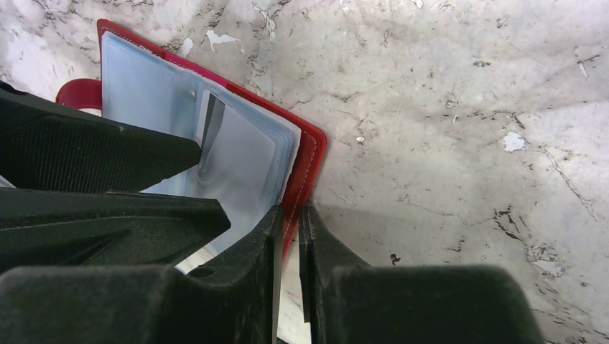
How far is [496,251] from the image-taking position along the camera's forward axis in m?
0.112

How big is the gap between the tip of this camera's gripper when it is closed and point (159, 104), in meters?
0.096

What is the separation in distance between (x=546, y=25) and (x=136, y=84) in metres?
0.187

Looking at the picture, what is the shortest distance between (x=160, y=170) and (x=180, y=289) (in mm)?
135

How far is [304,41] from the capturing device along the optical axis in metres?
0.124

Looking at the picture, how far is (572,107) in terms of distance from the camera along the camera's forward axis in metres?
0.089

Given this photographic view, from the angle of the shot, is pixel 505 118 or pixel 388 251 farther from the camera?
pixel 388 251

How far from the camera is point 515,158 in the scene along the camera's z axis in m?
0.100

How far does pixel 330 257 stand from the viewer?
85 millimetres

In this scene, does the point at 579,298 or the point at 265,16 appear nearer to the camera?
the point at 579,298

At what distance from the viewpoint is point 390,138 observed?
0.119m

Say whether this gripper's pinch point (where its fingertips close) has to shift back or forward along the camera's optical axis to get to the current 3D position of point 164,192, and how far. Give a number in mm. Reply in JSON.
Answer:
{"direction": "forward", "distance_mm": 37}

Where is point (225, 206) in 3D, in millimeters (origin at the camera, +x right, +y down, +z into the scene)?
(-44, 17, 167)

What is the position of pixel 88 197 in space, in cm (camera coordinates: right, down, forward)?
(-6.7, 0.7, 9.5)

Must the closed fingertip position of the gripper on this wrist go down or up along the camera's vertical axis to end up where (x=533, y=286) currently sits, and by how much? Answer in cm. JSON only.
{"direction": "down", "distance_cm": 2.2}

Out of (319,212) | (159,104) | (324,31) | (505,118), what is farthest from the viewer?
(159,104)

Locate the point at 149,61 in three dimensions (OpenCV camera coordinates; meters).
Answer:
(-0.084, -0.061, 0.166)

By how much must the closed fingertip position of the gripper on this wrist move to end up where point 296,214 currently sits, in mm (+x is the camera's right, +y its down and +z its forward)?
(2, 2, 3)

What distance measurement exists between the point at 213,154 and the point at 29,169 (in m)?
0.076

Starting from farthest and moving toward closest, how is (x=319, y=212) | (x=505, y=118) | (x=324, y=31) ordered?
(x=319, y=212) > (x=324, y=31) > (x=505, y=118)

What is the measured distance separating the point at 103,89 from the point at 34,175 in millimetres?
80

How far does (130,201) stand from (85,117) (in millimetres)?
60

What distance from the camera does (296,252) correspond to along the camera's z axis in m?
0.165

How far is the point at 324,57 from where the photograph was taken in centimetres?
12.2

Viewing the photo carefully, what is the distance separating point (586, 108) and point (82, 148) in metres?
0.184

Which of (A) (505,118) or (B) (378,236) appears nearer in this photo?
(A) (505,118)

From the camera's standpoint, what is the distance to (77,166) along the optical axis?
138mm
